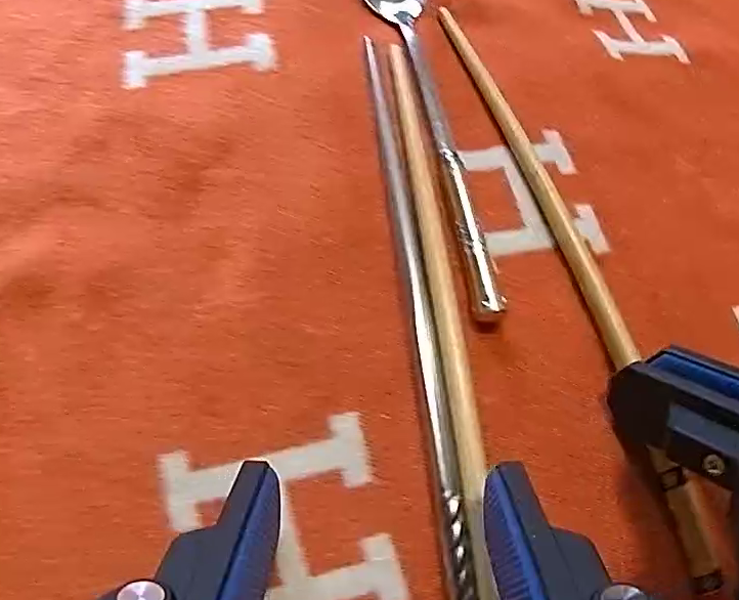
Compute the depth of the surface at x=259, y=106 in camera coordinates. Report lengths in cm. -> It's roughly 17.3 cm from the lens.
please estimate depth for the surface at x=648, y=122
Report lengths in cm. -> The depth is 20.8 cm.
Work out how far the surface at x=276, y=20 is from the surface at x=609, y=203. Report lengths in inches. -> Around 4.8 in.
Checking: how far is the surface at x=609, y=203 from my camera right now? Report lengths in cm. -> It's about 18.6 cm away.
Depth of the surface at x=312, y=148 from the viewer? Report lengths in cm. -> Looks like 17.1 cm.
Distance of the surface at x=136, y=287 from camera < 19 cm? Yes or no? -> Yes
